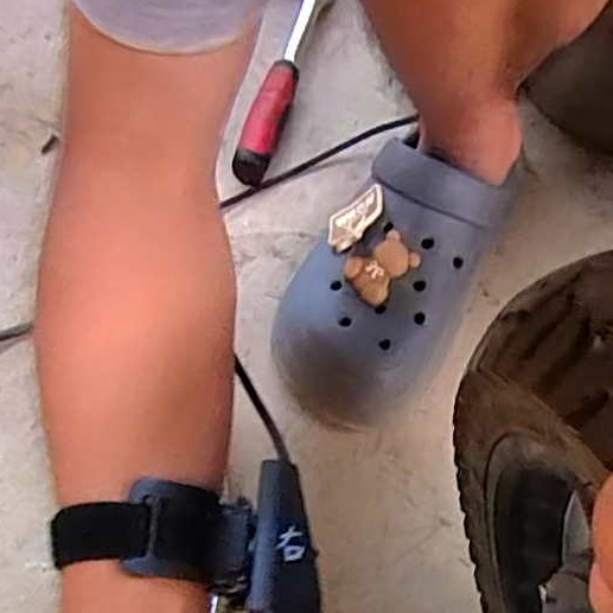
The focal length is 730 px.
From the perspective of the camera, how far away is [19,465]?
0.463 m

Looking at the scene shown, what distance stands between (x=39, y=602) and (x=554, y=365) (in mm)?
377

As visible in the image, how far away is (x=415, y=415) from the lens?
1.554 feet

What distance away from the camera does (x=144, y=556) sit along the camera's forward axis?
0.821ft

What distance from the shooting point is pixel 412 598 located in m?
0.409

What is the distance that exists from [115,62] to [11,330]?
0.300 metres

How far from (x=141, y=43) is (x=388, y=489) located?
291mm

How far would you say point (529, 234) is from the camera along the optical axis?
0.553 metres

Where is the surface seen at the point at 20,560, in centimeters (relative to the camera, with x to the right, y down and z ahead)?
(-17.6, 15.7, 42.8)

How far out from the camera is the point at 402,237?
0.468 m

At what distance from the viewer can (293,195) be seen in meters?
0.579

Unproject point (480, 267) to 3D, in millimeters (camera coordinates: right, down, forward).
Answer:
(124, -23, 533)

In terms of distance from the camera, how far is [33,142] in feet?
2.017

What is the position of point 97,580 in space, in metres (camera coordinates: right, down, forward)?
(-0.074, 0.098, 0.247)

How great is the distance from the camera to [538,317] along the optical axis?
0.547 feet
